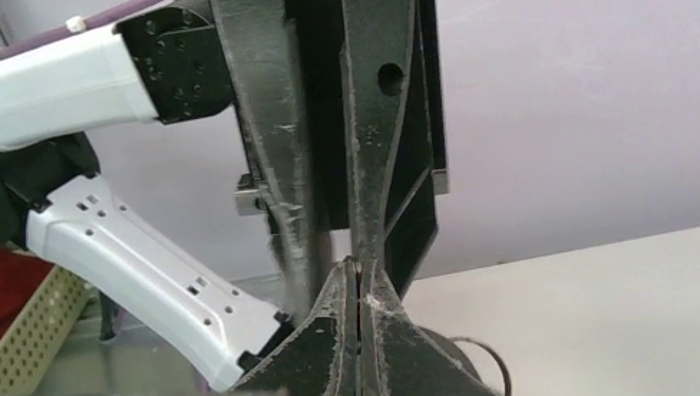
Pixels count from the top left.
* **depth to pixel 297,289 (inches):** 6
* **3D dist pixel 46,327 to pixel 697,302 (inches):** 28
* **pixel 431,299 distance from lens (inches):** 28
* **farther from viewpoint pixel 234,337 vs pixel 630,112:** pixel 630,112
